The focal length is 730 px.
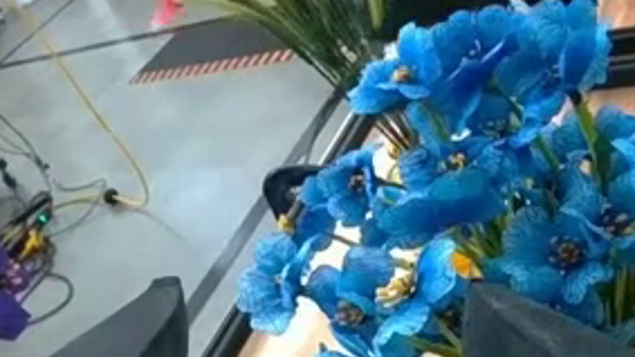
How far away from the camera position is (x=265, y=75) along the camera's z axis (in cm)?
320.1

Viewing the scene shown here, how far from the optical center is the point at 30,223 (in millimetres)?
2940

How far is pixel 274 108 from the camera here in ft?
9.612

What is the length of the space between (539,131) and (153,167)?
287.1 cm

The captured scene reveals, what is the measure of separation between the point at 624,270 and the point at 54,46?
5.215 m

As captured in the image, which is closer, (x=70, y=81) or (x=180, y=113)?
(x=180, y=113)

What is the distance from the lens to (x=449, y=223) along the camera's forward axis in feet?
0.666

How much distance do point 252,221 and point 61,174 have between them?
4.340 feet

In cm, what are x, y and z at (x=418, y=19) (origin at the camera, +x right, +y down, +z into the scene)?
(5.9, -9.6, 44.3)

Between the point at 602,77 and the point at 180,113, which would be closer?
the point at 602,77

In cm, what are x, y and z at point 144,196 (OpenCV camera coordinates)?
(-67.9, 7.0, 280.1)

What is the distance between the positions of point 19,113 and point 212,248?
237.5 centimetres

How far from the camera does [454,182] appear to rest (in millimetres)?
199

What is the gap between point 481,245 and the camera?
21.4cm

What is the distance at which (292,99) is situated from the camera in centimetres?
293.6

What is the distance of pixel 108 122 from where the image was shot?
352.1cm

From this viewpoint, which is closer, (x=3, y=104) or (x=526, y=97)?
(x=526, y=97)

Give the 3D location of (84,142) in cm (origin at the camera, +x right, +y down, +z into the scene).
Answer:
(-113.5, -17.4, 345.0)

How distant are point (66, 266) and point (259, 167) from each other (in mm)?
808

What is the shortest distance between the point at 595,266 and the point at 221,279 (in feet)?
6.757

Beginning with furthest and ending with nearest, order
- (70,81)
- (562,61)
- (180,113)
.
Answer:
1. (70,81)
2. (180,113)
3. (562,61)

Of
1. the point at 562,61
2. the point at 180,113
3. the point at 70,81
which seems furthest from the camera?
the point at 70,81

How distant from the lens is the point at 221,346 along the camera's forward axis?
2.033ft
